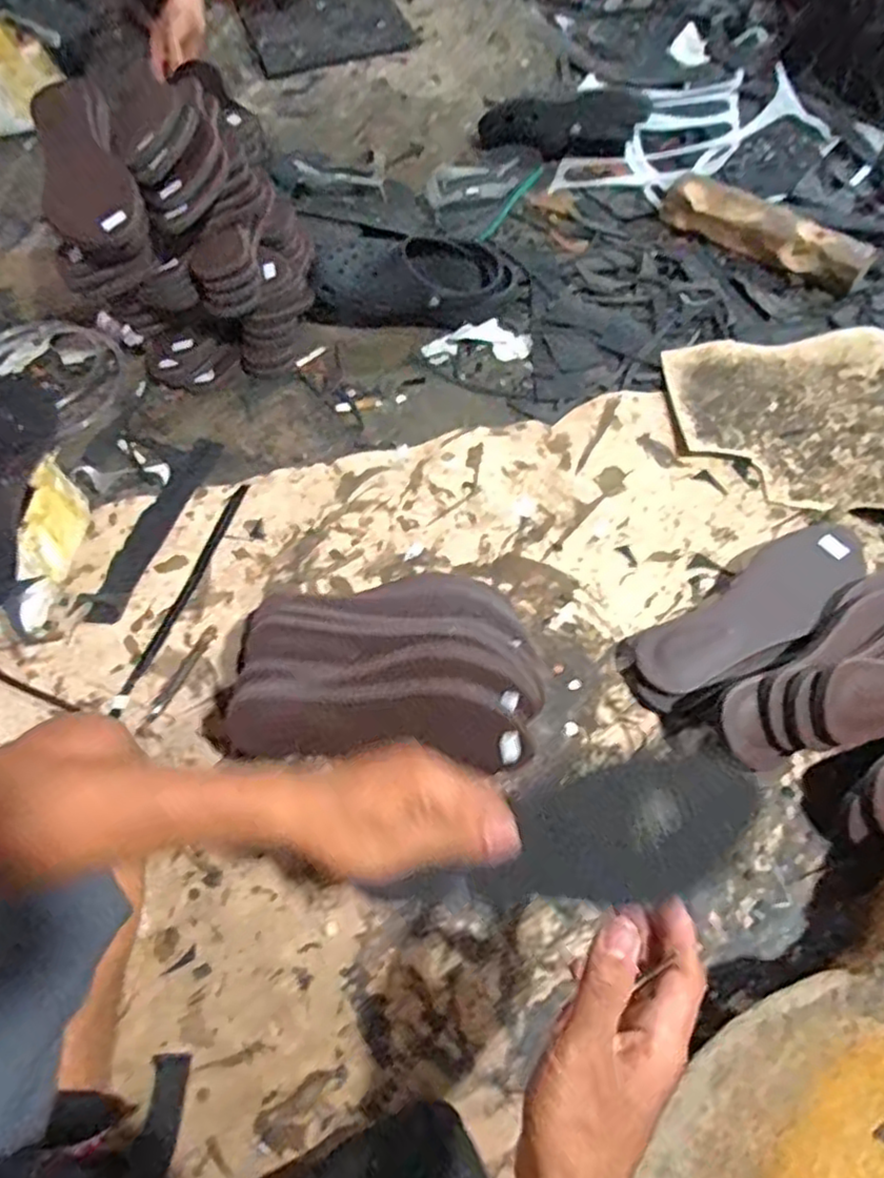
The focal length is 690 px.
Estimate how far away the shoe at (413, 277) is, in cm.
86.9
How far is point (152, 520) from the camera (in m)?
0.77
